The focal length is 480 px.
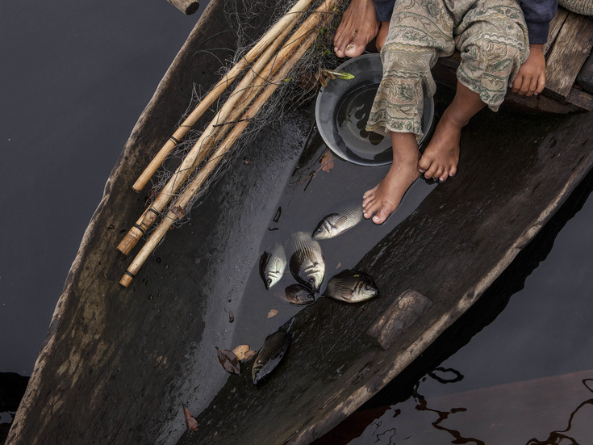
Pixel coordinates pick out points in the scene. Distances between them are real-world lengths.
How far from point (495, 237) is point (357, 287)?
2.42 ft

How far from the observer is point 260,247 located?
113 inches

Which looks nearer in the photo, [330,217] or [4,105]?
[330,217]

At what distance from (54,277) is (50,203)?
0.49 meters

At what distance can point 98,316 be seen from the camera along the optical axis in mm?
2326

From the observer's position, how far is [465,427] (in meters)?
2.49

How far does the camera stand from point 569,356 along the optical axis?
253 cm

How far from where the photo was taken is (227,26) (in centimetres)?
268

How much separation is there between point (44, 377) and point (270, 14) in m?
2.18

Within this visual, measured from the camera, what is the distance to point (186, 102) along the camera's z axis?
2632mm

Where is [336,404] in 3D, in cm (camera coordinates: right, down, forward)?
(16, 72, 190)

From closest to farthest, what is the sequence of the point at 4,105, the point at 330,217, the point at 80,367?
1. the point at 80,367
2. the point at 330,217
3. the point at 4,105

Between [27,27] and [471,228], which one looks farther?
[27,27]

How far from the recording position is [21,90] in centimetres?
339

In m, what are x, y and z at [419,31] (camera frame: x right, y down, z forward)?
(0.55, -0.86, 2.12)

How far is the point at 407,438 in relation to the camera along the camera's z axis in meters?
2.52

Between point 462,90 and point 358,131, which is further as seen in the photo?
point 358,131

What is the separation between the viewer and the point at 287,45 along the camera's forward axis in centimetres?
245

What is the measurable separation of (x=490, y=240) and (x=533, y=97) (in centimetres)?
77

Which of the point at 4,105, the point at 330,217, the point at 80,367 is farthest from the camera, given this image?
the point at 4,105

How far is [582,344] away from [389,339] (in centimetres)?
123

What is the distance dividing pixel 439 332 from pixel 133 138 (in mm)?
1743

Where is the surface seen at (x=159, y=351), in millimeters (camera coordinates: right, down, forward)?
(-708, 669, 2527)
